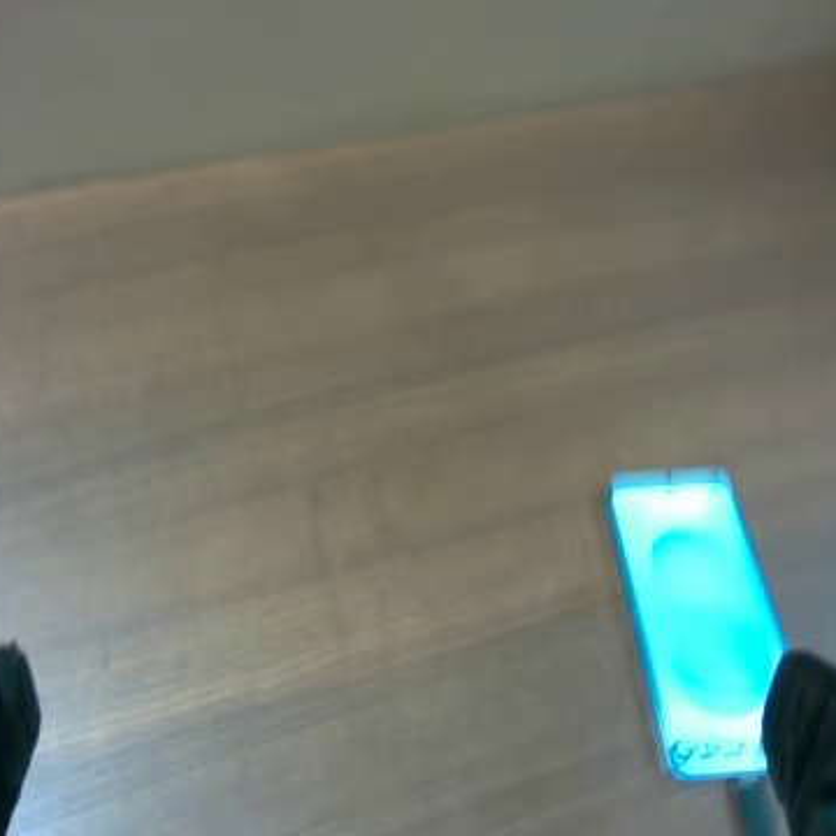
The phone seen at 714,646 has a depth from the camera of 36.2 centimeters.
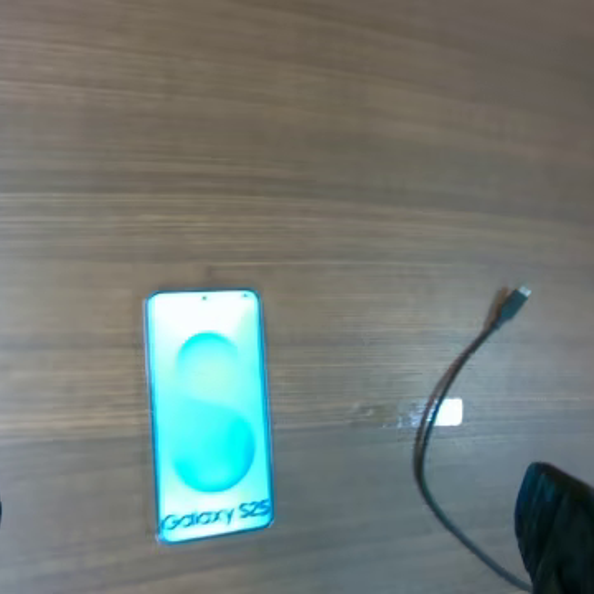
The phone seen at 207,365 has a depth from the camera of 32.1 centimeters.
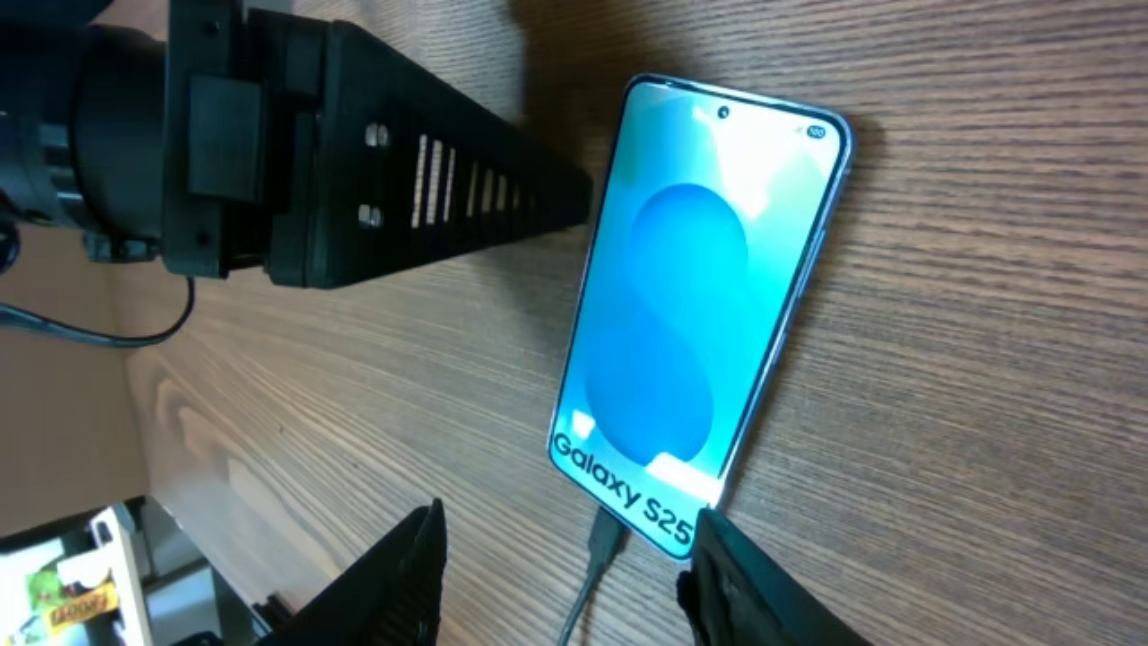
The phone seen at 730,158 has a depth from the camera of 15.9 centimeters.
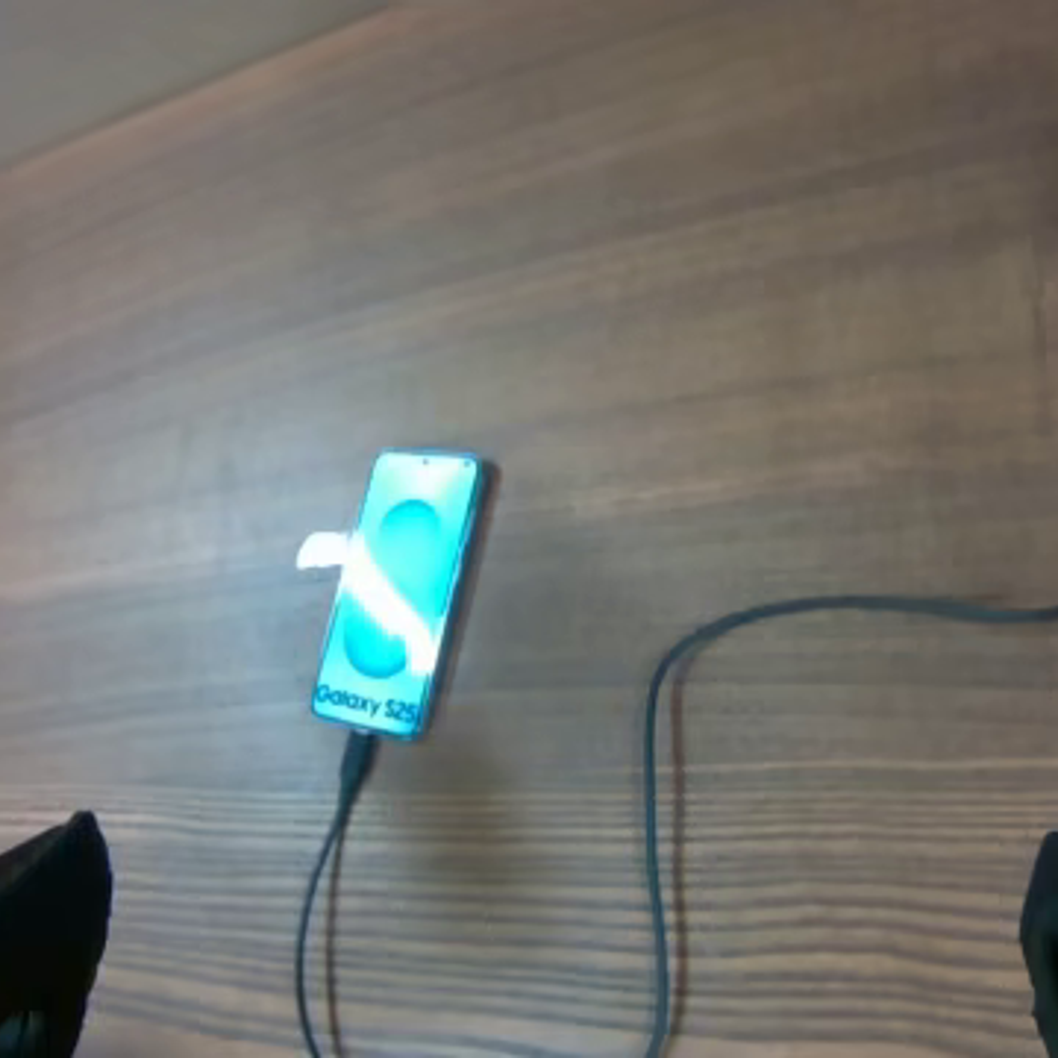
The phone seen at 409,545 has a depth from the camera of 49.0 centimeters.
